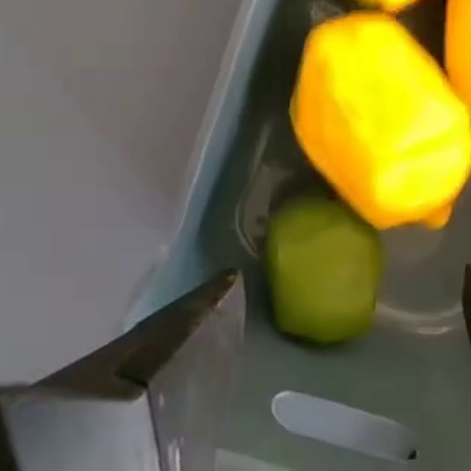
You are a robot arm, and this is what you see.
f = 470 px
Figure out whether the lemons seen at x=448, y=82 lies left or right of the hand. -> right
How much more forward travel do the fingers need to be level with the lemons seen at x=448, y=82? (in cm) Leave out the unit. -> 5.2
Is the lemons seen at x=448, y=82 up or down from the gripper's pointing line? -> up
